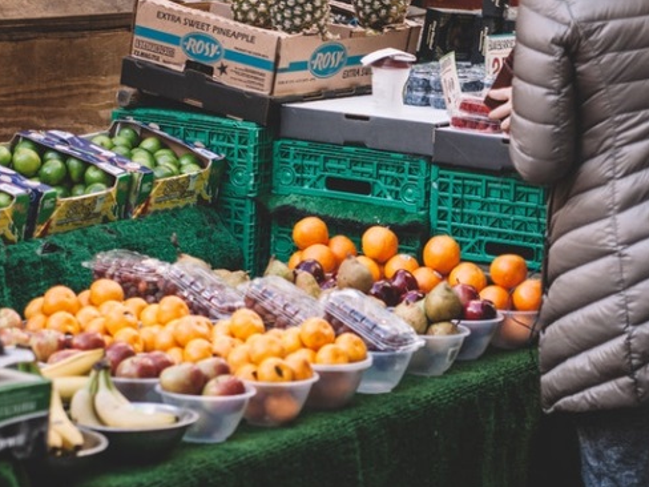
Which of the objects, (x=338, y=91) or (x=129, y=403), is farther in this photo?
(x=338, y=91)

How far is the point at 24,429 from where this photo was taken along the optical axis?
2653 millimetres

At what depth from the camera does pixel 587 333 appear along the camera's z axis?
3.58 metres

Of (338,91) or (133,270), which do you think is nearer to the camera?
(133,270)

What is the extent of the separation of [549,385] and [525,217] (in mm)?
777

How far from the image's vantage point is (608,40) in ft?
11.3

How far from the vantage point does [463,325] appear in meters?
3.89

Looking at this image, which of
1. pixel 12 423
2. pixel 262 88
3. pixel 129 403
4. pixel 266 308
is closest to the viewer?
pixel 12 423

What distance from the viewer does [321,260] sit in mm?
4336

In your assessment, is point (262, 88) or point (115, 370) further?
point (262, 88)

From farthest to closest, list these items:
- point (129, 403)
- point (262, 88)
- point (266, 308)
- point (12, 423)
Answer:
point (262, 88) > point (266, 308) > point (129, 403) > point (12, 423)

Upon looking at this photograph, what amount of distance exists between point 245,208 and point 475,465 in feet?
4.66

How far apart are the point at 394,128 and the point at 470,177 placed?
0.31m

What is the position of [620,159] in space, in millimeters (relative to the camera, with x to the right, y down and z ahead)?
(717, -205, 3512)

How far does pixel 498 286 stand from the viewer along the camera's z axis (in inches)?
163

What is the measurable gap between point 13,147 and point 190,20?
74cm

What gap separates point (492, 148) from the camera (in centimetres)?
428

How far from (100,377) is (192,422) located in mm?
215

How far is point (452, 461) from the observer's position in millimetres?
3674

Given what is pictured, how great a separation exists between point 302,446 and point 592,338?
0.83 m

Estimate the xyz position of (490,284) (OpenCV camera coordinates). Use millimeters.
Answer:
(486, 119, 4251)

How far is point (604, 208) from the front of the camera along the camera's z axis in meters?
3.53

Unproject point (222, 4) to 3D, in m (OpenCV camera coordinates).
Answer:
(-0.38, -0.88, 5.38)
